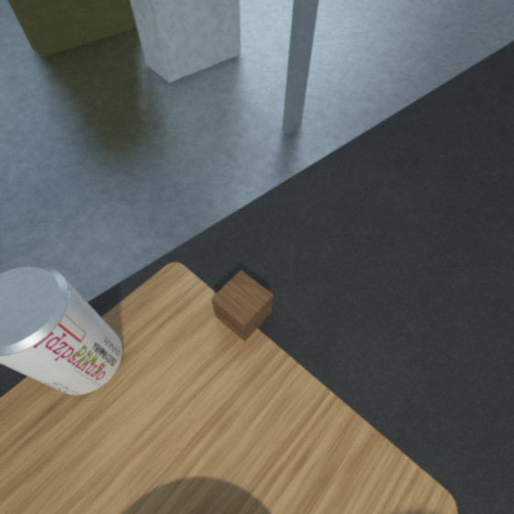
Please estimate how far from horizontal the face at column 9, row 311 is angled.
0 degrees
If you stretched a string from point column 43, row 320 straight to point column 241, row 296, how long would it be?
6.2 inches
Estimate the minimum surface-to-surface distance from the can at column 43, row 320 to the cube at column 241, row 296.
3.7 inches
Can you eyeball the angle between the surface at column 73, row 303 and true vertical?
0 degrees
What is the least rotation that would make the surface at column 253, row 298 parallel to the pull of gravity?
90 degrees
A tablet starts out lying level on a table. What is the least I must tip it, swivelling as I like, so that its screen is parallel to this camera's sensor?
34 degrees
